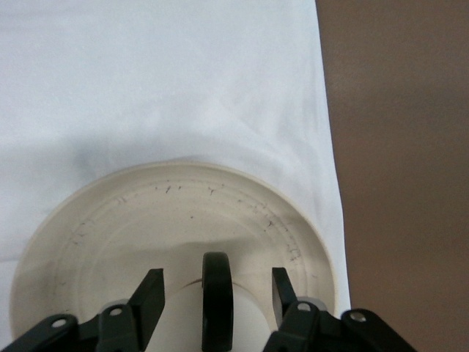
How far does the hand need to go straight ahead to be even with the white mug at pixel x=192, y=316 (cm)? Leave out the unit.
3.0

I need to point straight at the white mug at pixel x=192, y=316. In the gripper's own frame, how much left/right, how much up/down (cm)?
left by 2.0 and down by 4.2

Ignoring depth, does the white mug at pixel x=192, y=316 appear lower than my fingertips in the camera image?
yes

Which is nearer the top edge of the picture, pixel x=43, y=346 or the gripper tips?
the gripper tips

